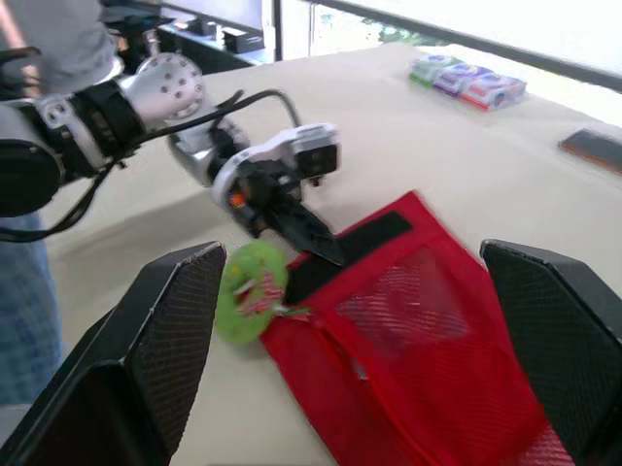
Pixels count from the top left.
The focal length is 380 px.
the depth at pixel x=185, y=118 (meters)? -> 0.330 m
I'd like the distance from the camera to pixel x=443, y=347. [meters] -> 0.267 m
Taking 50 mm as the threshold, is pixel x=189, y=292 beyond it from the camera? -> Yep
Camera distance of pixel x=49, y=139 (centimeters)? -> 27.7 cm
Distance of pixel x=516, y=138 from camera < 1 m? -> Yep
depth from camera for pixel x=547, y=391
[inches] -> 2.9 in
